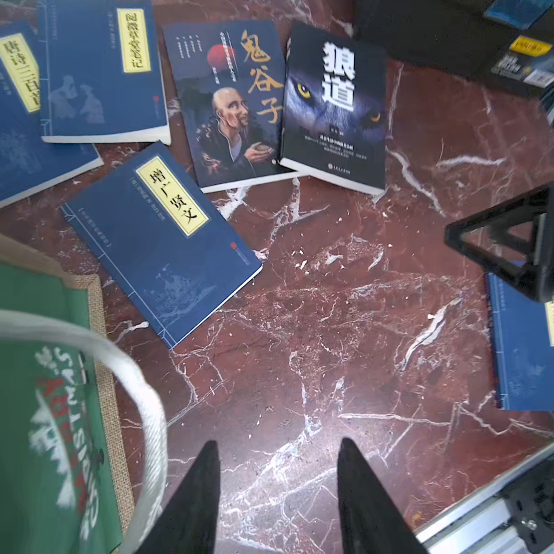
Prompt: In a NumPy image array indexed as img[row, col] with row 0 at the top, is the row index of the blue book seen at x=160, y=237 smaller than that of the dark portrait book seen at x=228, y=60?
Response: no

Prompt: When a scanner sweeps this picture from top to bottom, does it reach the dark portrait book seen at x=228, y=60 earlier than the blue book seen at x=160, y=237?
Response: yes

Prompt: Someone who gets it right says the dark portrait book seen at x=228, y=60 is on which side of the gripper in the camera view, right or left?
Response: left

